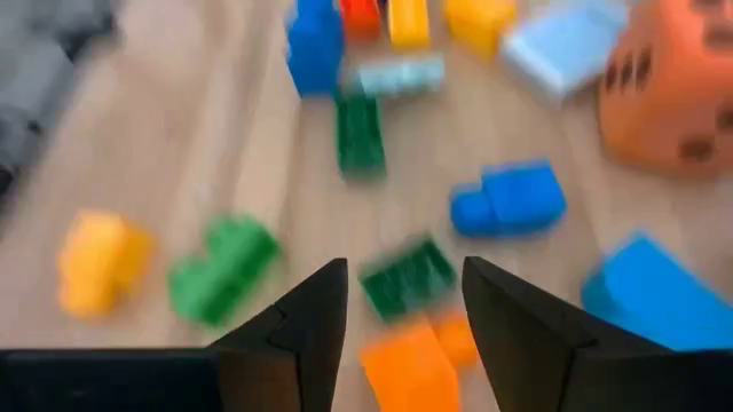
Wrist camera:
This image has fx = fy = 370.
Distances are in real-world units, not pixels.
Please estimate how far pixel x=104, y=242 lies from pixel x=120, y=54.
~231 millimeters
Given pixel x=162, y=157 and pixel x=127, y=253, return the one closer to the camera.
It looks like pixel x=127, y=253 is nearer.
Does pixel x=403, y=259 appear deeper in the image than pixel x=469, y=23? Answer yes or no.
No.
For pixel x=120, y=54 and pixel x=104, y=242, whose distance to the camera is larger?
Pixel x=120, y=54.
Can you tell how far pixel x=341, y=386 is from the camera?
199 millimeters.
